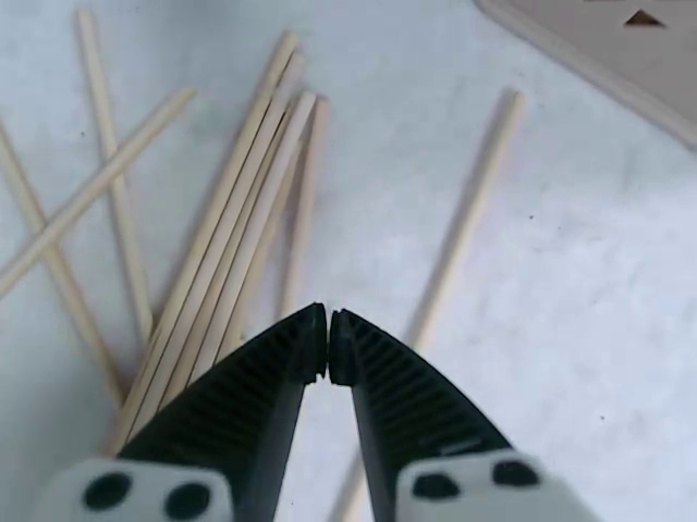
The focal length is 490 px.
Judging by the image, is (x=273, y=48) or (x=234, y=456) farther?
(x=273, y=48)

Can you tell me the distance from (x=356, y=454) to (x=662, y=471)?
11.1 cm

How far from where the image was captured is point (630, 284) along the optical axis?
7.28 inches

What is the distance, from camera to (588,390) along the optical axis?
182 mm

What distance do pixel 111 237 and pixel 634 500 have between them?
0.704 ft

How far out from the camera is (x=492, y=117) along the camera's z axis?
0.627ft

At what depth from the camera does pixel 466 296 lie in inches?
7.28

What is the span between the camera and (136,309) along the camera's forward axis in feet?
0.606

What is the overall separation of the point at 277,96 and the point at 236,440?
0.467 feet

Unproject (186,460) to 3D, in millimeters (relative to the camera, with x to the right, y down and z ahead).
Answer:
(-25, 33, 80)

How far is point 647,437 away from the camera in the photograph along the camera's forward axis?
0.590 feet

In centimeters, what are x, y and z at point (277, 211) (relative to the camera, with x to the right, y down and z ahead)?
(-2.5, -1.6, 18.8)

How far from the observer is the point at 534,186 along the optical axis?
0.189 metres

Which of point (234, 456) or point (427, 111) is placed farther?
point (427, 111)

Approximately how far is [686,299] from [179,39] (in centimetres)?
21.8

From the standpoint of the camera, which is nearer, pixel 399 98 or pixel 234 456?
pixel 234 456

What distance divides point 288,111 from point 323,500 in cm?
14.6

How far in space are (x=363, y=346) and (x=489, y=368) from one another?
86mm

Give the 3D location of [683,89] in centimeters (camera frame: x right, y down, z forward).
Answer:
(11.8, -5.7, 17.1)

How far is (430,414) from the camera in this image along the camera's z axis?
0.091 meters

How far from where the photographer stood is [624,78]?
0.604ft
